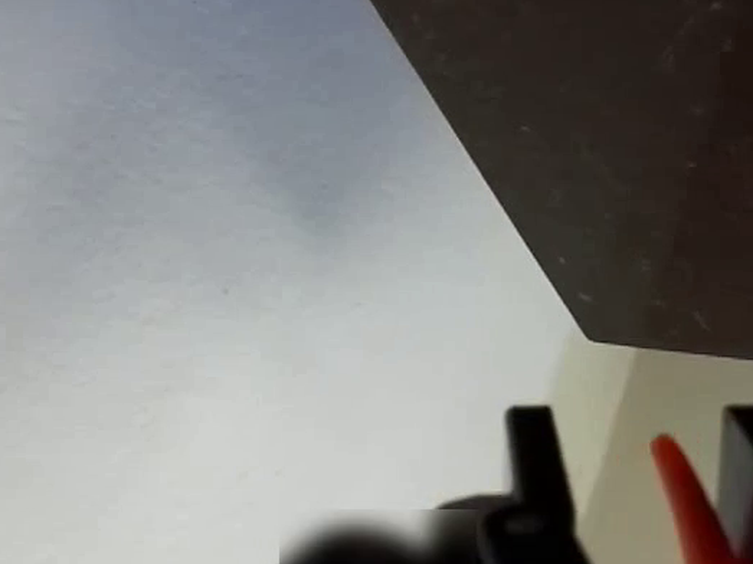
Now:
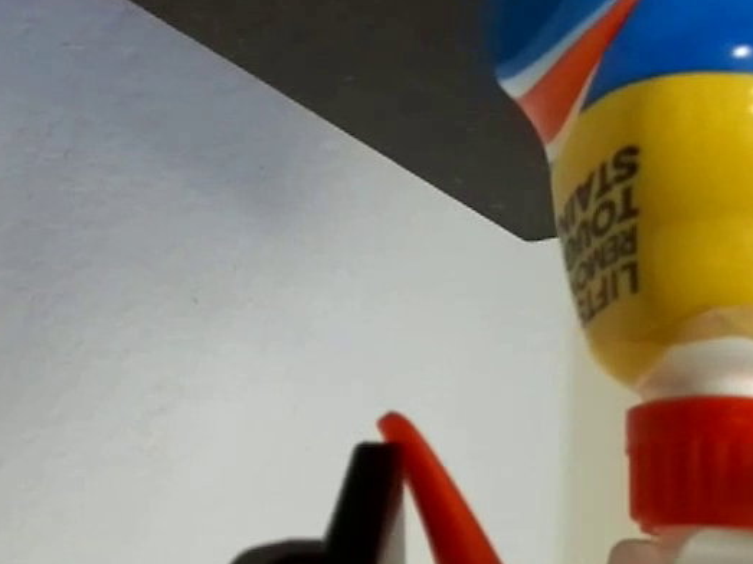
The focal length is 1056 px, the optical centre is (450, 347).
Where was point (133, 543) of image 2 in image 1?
[93, 515]
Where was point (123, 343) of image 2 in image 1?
[148, 310]
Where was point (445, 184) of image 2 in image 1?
[546, 259]
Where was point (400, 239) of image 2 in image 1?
[420, 297]
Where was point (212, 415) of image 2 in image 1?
[204, 409]
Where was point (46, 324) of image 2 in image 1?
[87, 266]
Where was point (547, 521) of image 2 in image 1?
out of view
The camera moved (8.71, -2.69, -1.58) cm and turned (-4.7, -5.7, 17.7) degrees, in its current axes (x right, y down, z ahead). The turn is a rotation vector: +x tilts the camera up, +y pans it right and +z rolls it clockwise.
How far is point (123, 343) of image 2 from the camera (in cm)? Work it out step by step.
Same point in image 1: (148, 310)
Lens distortion: small
Without the rotation = (148, 310) rotated by (4.7, 5.7, -17.7) degrees = (247, 302)
Parallax in x = 247 − 123 = 124 px
Pixels from centre = 247 − 450 = -203 px
Depth = (focal length × move right − pixels from centre × move ahead) / parallax = (1056 × 8.71 − (-203) × (-1.58)) / 124 = (9197.76 − 320.74) / 124 = 8877.02 / 124 = 71.6 cm
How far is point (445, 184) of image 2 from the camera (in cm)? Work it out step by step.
Same point in image 1: (546, 259)
Lens distortion: small
Without the rotation = (546, 259) rotated by (4.7, 5.7, -17.7) degrees = (608, 128)
Parallax in x = 608 − 445 = 163 px
Pixels from centre = 608 − 450 = 158 px
Depth = (focal length × move right − pixels from centre × move ahead) / parallax = (1056 × 8.71 − 158 × (-1.58)) / 163 = (9197.76 − (-249.64)) / 163 = 9447.4 / 163 = 58.0 cm
